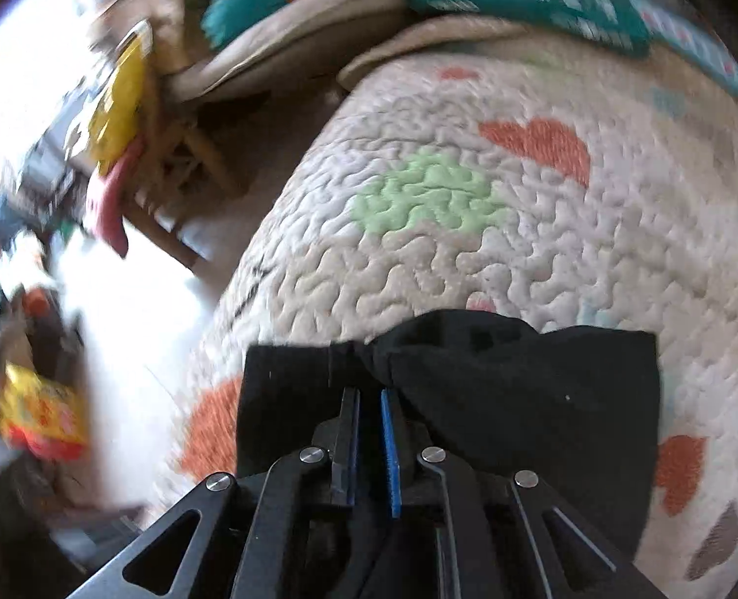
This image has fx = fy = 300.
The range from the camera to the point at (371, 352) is 0.129 m.
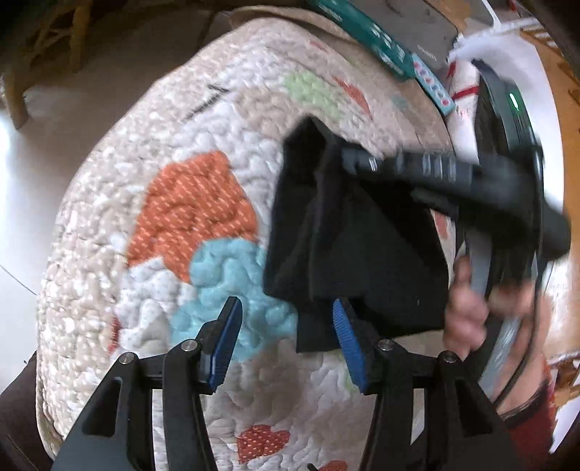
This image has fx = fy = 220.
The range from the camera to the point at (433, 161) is 0.084 m.
